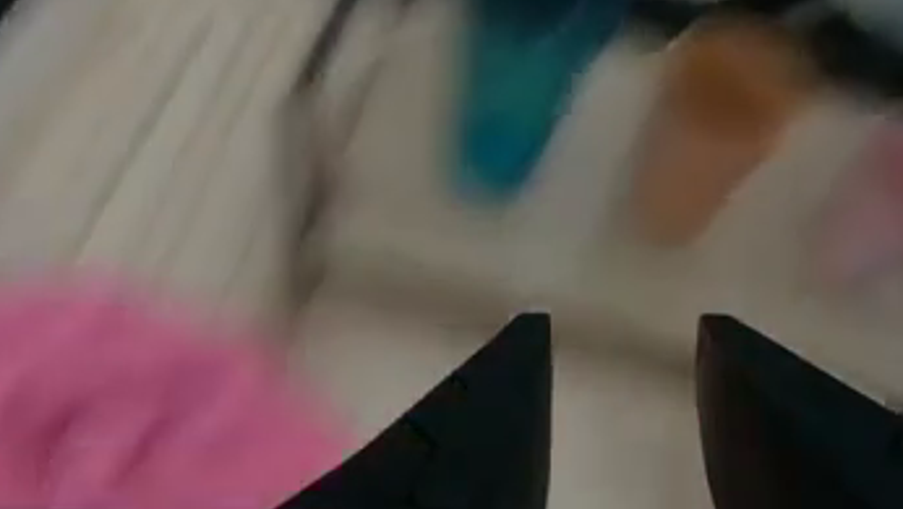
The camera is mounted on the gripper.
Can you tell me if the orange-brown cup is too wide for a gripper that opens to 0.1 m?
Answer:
no
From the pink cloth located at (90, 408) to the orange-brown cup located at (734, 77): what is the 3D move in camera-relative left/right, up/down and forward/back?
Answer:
0.346 m to the right, 0.181 m up, 0.057 m forward
